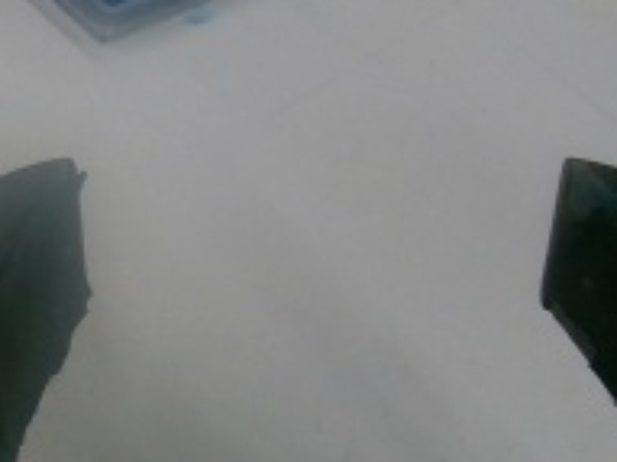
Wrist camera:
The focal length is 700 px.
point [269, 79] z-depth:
8.9 in
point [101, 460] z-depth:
5.5 in
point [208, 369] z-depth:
6.3 in
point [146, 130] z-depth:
7.7 in
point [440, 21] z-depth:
11.3 in
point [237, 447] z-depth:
6.0 in
